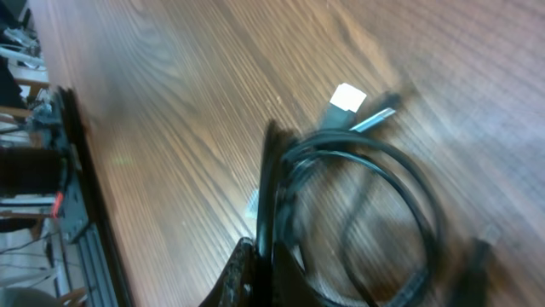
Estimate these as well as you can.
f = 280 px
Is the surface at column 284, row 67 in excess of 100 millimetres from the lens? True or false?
true
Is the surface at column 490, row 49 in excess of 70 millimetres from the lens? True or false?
true
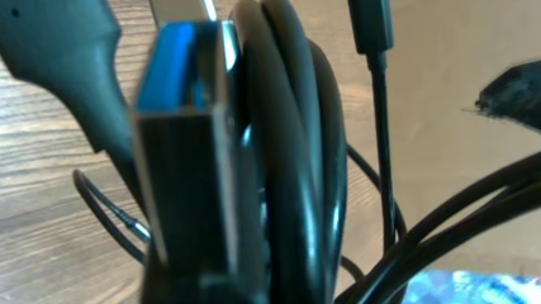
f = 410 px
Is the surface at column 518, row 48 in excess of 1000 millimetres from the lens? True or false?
false
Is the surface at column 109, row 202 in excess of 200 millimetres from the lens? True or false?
true
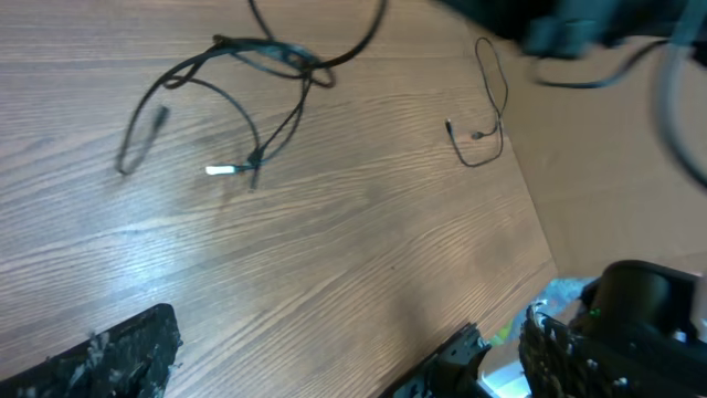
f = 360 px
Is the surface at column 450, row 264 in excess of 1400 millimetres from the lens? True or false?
false
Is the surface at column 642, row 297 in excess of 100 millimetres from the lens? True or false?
true
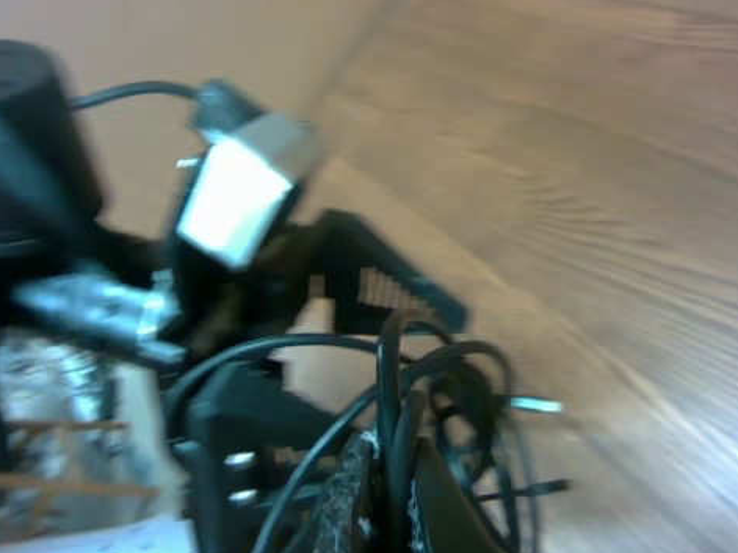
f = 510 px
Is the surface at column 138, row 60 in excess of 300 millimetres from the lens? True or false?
true
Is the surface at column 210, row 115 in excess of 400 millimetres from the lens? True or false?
false
